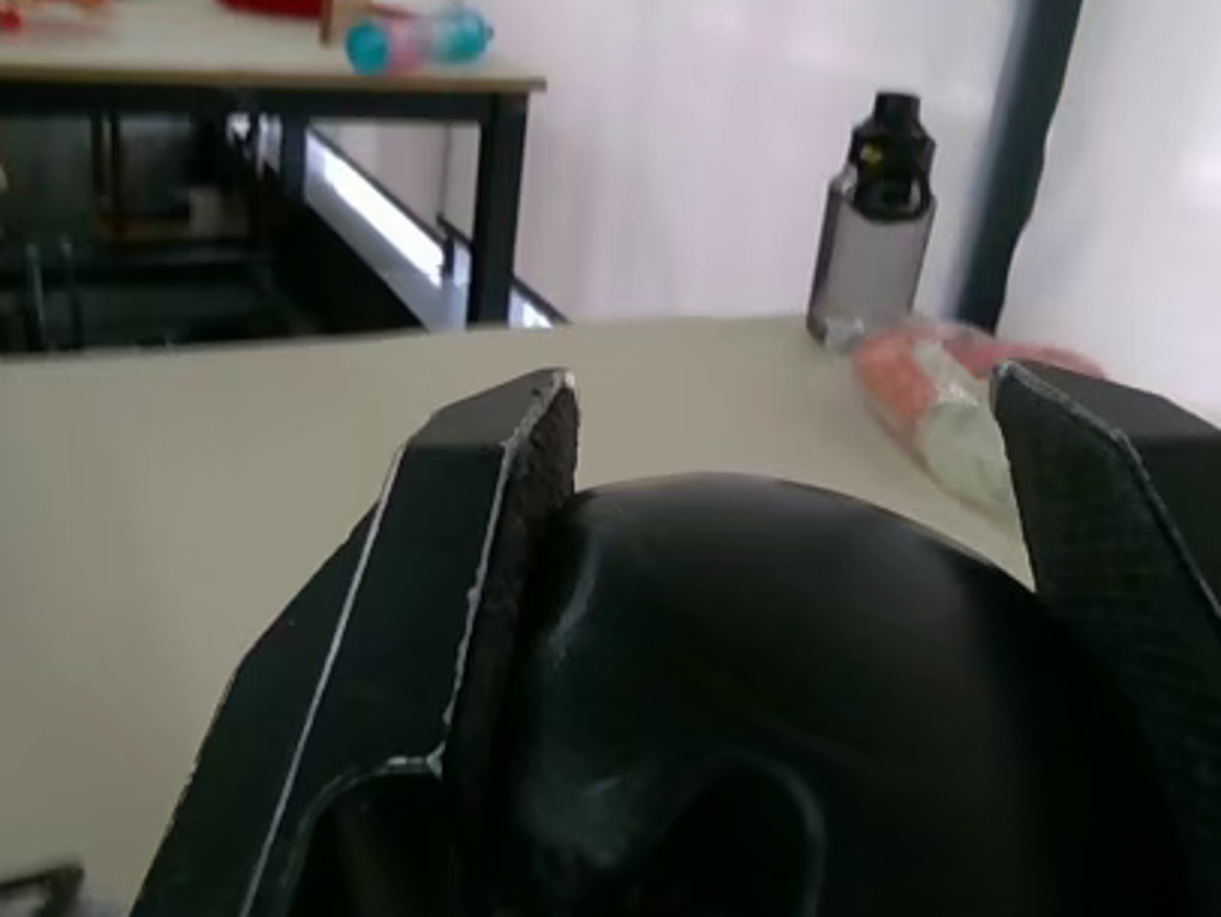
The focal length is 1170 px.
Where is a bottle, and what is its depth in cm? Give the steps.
Location: (882, 205)
Edge pixels: (824, 214), (931, 232)
Span in the image = sqrt((931 - 824)^2 + (232 - 214)^2) = 109 px
True span: about 8.7 cm
Distance from the camera = focal length * true span / span in the image = 1170 * 8.7 / 109 = 93.4 cm
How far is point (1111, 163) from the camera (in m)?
1.040
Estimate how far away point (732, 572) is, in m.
0.073
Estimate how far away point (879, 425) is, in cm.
83.8
